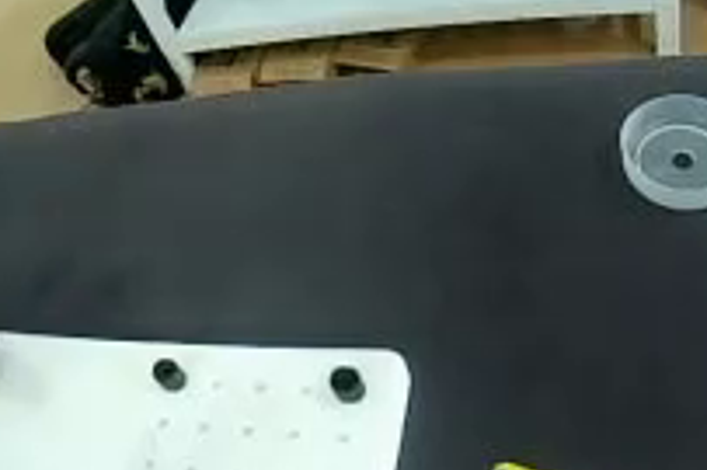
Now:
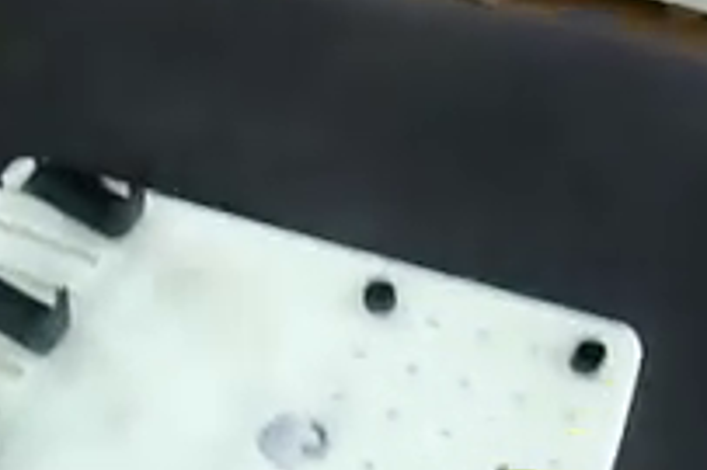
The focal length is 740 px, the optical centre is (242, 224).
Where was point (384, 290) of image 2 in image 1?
[170, 367]
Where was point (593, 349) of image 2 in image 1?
[346, 377]
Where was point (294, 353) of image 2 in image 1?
[111, 435]
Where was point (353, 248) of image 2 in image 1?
[150, 338]
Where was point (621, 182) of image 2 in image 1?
[388, 218]
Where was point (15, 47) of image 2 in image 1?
out of view
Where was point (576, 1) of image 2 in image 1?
[476, 43]
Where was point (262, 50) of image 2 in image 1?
[84, 187]
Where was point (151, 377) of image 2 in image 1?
out of view
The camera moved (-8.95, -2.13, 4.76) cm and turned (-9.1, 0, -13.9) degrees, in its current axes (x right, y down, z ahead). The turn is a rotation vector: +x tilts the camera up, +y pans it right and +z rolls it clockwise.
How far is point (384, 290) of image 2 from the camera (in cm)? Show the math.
In image 1: (170, 367)
Lens distortion: small
With the camera's turn undone = (170, 367) rotated by (9.1, 0, 13.9) degrees = (153, 228)
Parallax in x = 153 - 384 = -231 px
Pixels from centre = 153 - 242 = -89 px
Depth = (focal length * move right - pixels from centre * move ahead) / parallax = (740 * (-8.95) - (-89) * 4.76) / (-231) = (-6623 - (-423.64)) / (-231) = -6199.36 / (-231) = 26.8 cm
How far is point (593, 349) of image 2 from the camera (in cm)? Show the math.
In image 1: (346, 377)
Lens distortion: too large to triangulate
Depth by eye: about 23.3 cm
